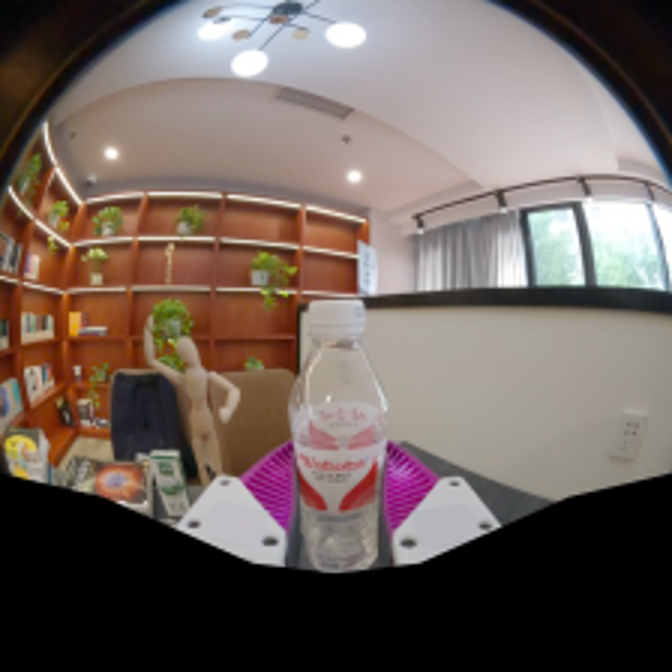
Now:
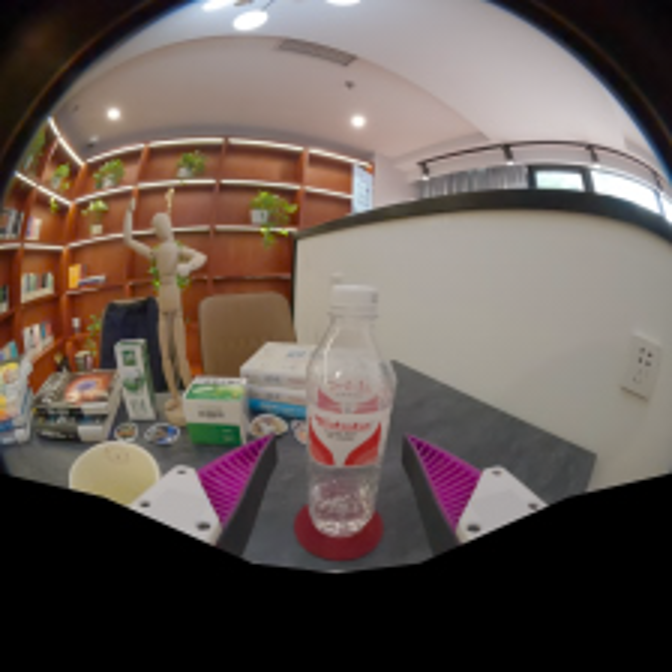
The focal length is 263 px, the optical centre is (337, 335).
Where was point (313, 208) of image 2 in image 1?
[312, 268]
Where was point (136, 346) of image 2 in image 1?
[172, 460]
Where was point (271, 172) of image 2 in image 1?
[269, 230]
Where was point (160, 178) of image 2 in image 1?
[160, 232]
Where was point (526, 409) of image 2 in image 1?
[525, 481]
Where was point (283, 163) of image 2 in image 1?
[281, 220]
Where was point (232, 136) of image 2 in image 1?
[230, 192]
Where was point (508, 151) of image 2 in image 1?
[501, 197]
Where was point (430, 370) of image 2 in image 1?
[439, 451]
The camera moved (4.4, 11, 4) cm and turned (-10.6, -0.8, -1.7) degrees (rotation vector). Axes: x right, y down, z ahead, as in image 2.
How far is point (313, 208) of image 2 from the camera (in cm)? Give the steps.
In image 1: (312, 268)
Lens distortion: too large to triangulate
Depth ≈ 241.8 cm
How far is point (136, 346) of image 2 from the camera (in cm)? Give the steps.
In image 1: (172, 460)
Lens distortion: too large to triangulate
Depth ≈ 31.3 cm
